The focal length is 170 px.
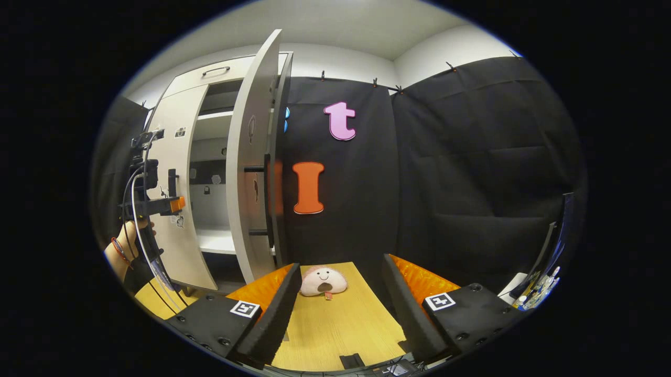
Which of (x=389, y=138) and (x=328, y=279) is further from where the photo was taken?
(x=389, y=138)

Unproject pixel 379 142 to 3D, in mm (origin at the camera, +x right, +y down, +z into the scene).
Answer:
(262, -351, 963)

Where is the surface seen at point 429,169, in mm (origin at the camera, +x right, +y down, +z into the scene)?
(547, -151, 872)

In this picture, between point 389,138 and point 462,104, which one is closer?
point 462,104

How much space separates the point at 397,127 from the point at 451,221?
0.757 meters

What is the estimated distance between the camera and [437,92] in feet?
2.250

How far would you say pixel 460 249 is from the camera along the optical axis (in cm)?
67.2

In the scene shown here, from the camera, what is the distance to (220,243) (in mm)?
446

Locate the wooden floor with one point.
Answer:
(335,324)

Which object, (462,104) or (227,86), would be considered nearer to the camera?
(227,86)

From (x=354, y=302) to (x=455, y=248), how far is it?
2.025ft

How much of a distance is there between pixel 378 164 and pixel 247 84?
89.3 cm

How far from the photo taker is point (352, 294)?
64.0 centimetres

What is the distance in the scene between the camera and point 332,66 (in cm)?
115.6

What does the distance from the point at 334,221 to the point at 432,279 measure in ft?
2.797

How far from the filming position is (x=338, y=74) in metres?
1.169

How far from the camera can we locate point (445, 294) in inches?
2.46

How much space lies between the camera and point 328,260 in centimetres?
93.4
